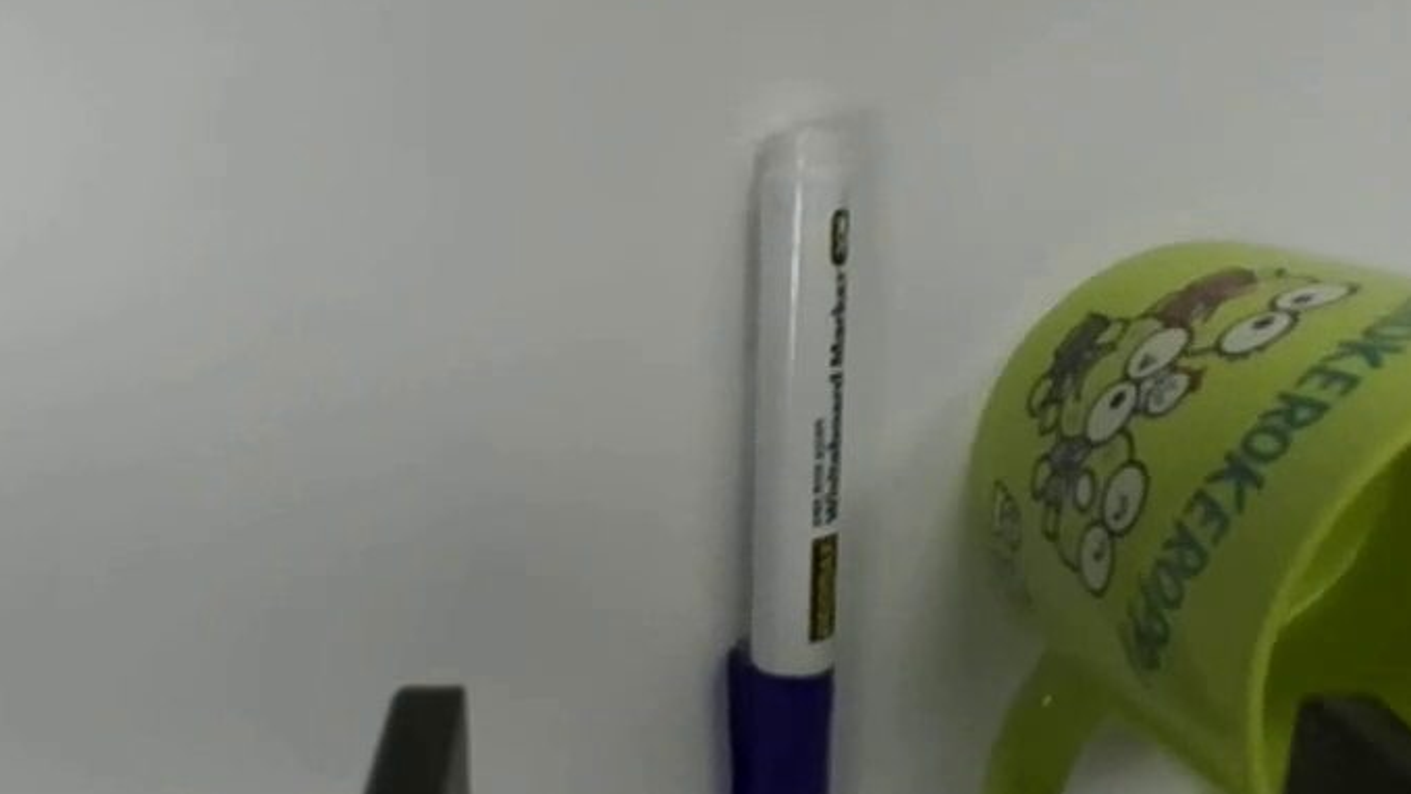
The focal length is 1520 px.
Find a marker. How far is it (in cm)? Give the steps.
Position in the image: (799, 456)
Edges: (746, 484), (845, 490)
Size in pixels = √((845 − 746)² + (490 − 484)²) = 99 px
True size ≈ 1.8 cm
Depth = focal length × true size / size in pixels = 1520 × 1.8 / 99 = 27.6 cm
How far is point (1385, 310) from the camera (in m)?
0.21
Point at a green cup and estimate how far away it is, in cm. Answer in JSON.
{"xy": [1362, 437], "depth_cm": 19.4}
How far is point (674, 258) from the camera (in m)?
0.26
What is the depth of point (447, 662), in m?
0.28
